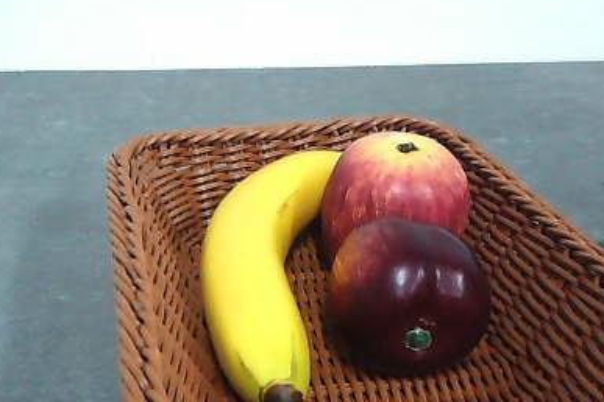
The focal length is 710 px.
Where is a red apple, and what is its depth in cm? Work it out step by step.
Pixel: (394, 184)
Edge pixels: (323, 198), (465, 176)
Apparent size = √((465 − 323)² + (198 − 176)²) = 144 px
Physical size ≈ 6.5 cm
Depth = focal length × physical size ÷ apparent size = 710 × 6.5 ÷ 144 = 32.0 cm
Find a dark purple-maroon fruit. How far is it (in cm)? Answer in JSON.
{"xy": [409, 295], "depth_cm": 26.9}
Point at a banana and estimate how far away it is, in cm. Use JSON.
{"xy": [253, 279], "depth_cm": 29.1}
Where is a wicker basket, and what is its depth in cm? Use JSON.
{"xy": [557, 373], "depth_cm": 27.8}
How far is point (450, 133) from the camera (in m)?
0.384
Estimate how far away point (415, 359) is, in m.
0.279
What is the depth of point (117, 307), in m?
0.252
